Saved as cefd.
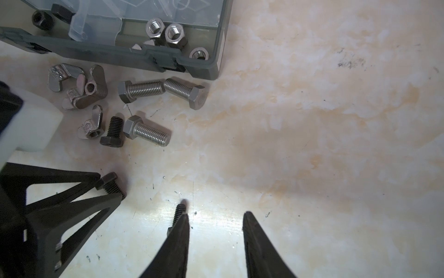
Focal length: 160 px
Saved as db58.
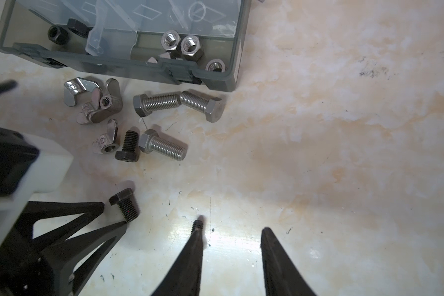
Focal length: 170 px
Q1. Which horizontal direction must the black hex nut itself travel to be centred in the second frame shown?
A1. right

